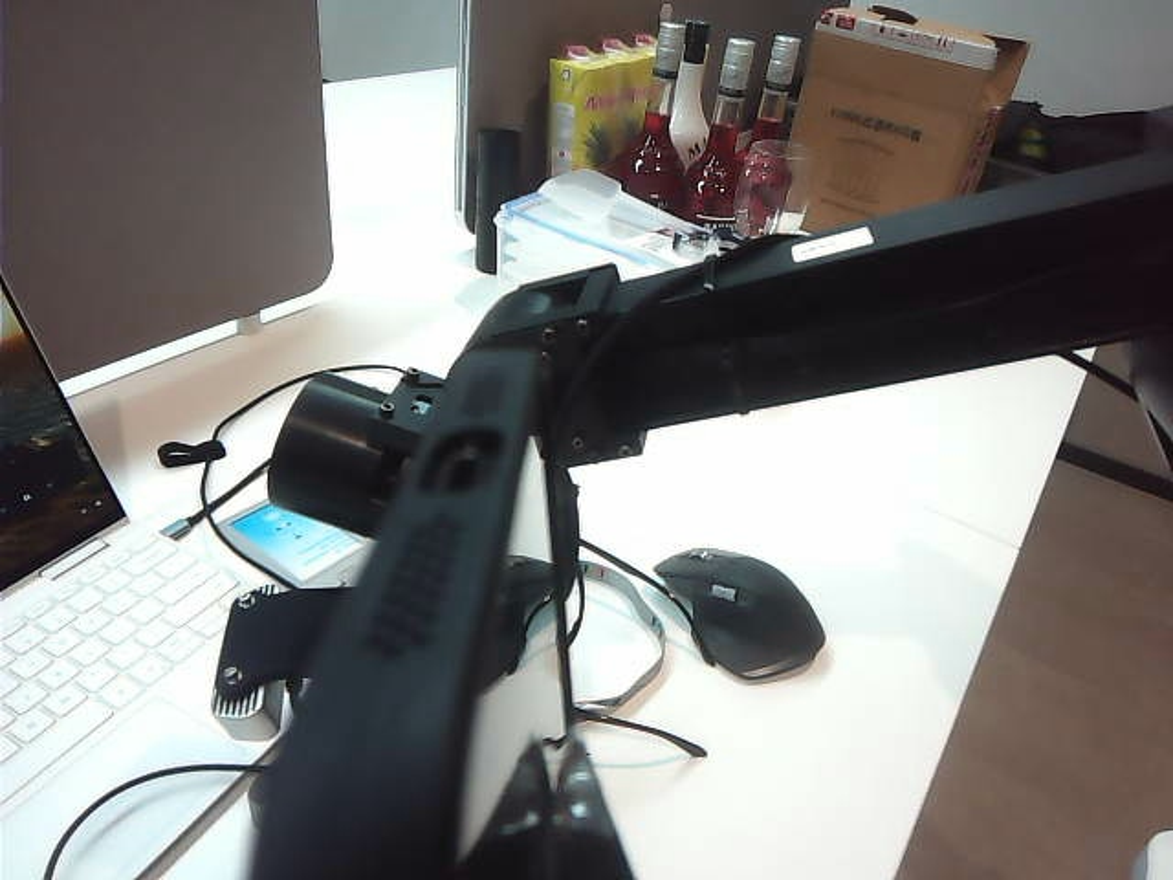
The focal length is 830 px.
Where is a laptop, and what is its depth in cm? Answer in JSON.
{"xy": [112, 613], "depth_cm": 50.8}
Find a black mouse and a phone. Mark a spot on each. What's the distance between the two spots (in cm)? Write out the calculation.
Black mouse: pixel (759, 627), depth ≈ 53.7 cm
Phone: pixel (306, 550), depth ≈ 57.8 cm
Gap in the image plane ≈ 30.9 cm
Depth gap = 57.8 − 53.7 = 4.1 cm
Total distance = √(gap in the image plane² + depth gap²) = √(30.9² + 4.1²) = 31.2 cm
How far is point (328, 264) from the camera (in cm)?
85.3
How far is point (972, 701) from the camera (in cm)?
152.7
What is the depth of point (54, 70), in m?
0.569
